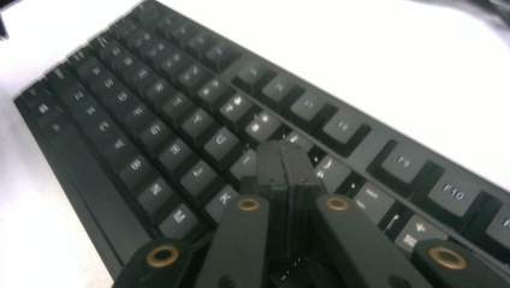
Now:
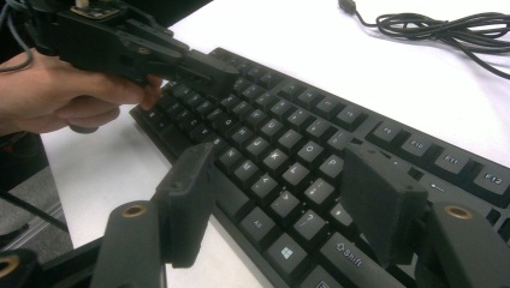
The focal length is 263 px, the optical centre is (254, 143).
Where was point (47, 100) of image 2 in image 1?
out of view
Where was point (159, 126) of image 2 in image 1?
[52, 130]
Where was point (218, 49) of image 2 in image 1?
[148, 2]
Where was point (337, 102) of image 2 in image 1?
[323, 102]
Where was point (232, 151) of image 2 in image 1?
[158, 186]
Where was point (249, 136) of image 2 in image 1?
[185, 158]
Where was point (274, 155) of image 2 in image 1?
[224, 198]
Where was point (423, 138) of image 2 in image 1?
[464, 180]
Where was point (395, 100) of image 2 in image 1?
[403, 93]
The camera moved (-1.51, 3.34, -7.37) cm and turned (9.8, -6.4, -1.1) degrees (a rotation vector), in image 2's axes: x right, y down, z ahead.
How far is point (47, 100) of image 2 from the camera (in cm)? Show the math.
In image 1: out of view, so can't triangulate
Depth by eye ≈ 18.6 cm
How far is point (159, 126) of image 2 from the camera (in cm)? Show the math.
In image 1: (52, 130)
Lens distortion: small
Corrected for the turn = (52, 130) rotated by (-9.8, 6.4, 1.1) degrees = (94, 171)
Shift in x = 94 - 159 = -65 px
Pixels from centre = 94 - 254 = -160 px
Depth = (focal length × move right - pixels from centre × move ahead) / shift = (263 × (-1.51) - (-160) × (-7.37)) / (-65) = (-397.13 - 1179.2) / (-65) = -1576.33 / (-65) = 24.3 cm
